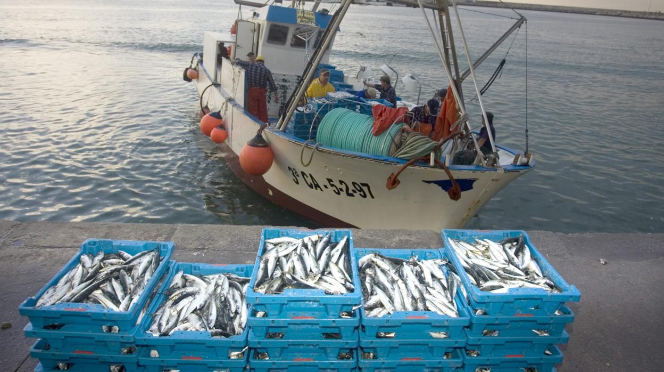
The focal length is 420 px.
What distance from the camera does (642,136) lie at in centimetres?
1859

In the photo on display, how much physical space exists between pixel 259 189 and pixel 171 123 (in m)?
7.76

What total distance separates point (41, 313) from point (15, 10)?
233ft

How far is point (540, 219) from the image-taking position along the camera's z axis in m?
11.4

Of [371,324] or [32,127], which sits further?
[32,127]

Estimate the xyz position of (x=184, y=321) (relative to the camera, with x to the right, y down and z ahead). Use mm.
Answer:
(-1244, 1141, 3537)

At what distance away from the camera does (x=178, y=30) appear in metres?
45.8

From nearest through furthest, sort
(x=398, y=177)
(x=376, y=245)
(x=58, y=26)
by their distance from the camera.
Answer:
(x=376, y=245), (x=398, y=177), (x=58, y=26)

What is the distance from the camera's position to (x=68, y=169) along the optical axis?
40.2 ft

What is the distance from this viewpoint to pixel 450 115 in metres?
7.80

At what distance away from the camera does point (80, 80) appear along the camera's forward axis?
71.1 ft

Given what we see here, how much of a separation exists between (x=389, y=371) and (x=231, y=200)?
8.55 m

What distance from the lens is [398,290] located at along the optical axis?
3744 mm

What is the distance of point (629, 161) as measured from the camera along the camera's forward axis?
15711mm

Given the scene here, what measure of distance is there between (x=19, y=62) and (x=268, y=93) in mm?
22280

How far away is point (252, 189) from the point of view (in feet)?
38.1

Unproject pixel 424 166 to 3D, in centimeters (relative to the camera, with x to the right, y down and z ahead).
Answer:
(152, -33, 686)

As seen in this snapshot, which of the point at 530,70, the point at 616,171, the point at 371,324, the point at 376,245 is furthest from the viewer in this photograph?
the point at 530,70

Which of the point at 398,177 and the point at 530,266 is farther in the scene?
the point at 398,177

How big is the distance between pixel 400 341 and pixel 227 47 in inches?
536

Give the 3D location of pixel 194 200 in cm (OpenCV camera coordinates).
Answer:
(-372, 38, 1134)

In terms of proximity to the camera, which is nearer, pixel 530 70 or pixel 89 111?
pixel 89 111

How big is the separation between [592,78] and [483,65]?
7.88 metres
